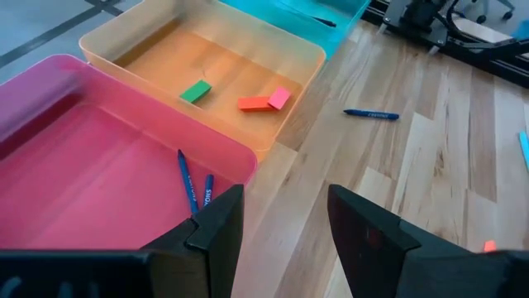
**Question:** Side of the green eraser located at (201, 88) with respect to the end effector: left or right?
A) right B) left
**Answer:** B)

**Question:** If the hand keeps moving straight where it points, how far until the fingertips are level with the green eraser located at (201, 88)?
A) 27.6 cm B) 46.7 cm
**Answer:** A)

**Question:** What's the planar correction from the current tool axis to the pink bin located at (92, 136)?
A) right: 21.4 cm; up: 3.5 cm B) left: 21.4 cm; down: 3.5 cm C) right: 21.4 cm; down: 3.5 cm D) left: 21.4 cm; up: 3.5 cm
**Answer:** B)

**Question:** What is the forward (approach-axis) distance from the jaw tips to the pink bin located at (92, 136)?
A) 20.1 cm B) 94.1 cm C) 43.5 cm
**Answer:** A)

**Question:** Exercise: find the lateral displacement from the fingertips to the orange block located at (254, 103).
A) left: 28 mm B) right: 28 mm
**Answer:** A)

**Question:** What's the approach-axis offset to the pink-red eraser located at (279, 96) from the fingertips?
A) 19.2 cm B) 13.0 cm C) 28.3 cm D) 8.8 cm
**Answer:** C)

